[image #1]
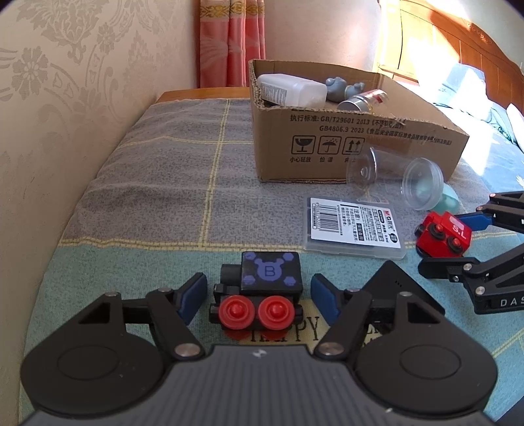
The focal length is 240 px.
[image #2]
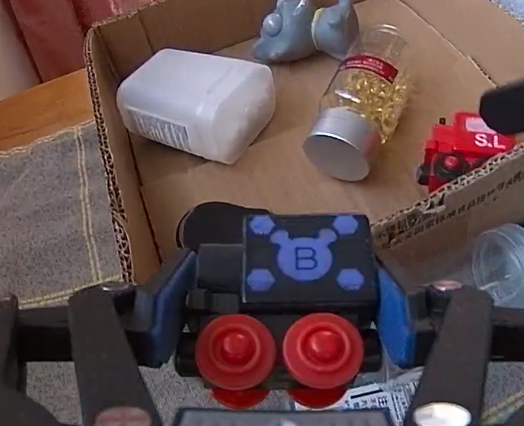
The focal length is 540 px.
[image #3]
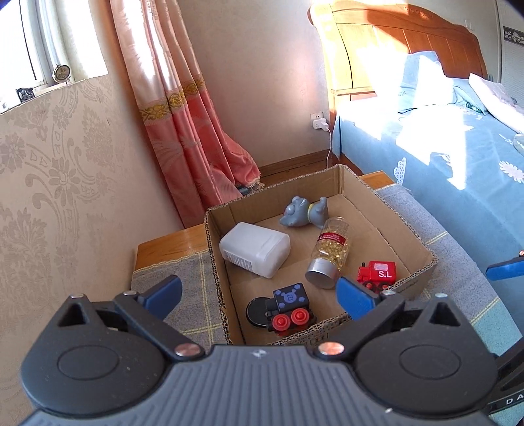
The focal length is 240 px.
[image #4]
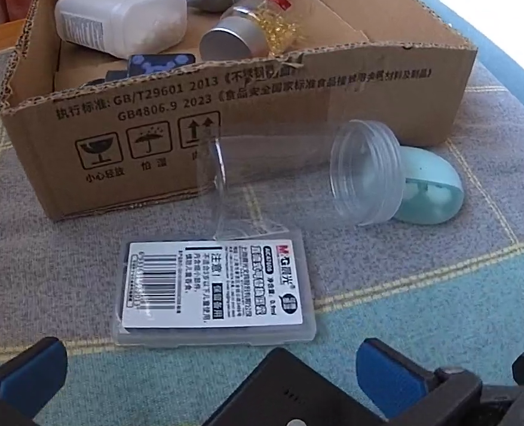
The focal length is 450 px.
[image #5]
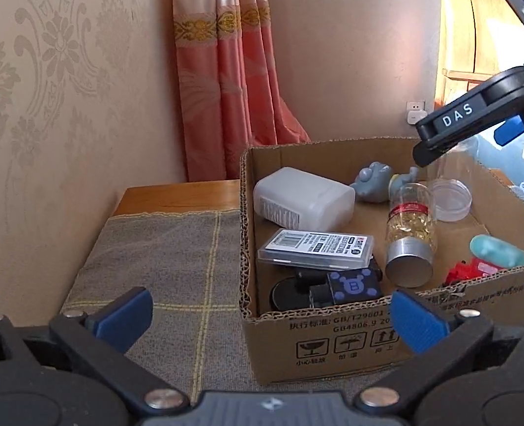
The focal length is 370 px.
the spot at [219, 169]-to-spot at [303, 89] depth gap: 43.2 centimetres
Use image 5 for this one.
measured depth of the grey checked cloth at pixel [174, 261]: 34.8 centimetres
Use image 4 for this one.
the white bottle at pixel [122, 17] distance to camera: 26.3 centimetres
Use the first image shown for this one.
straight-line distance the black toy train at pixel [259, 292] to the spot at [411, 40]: 153.6 centimetres
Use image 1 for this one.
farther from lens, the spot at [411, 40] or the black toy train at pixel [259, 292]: The spot at [411, 40]
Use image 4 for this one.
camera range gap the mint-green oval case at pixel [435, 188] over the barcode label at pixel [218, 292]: 3.8 centimetres
